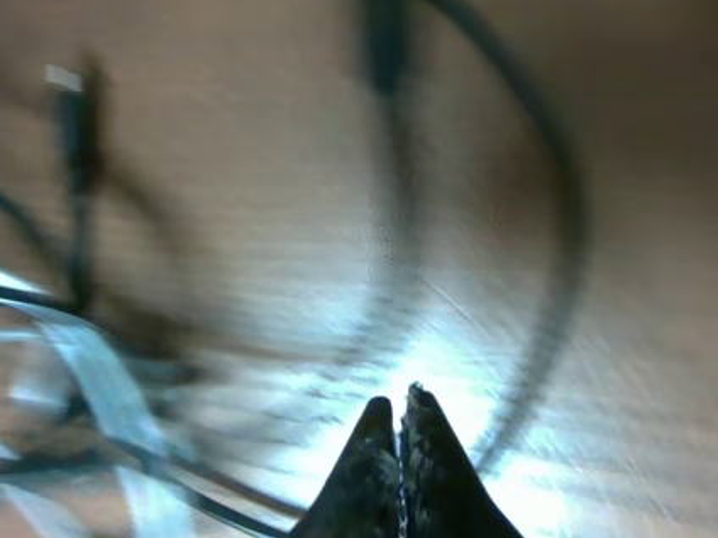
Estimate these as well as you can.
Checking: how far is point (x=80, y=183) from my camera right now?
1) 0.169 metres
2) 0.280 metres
1) 0.169 metres
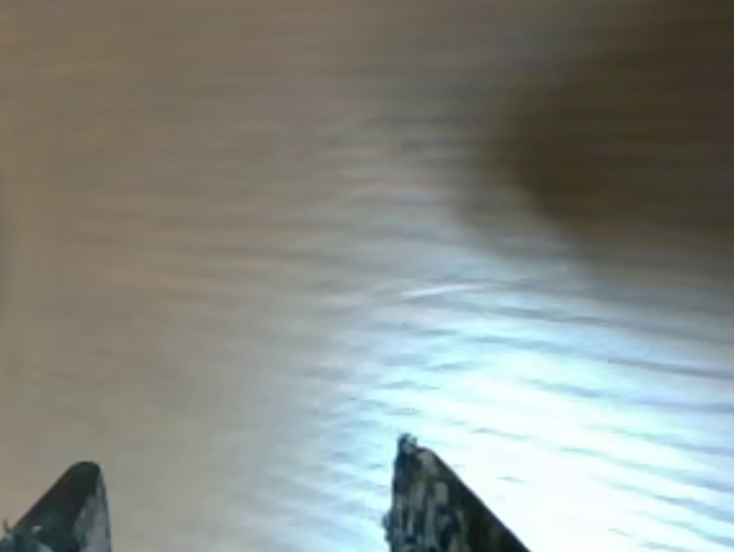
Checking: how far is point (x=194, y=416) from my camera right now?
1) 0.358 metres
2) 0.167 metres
2) 0.167 metres
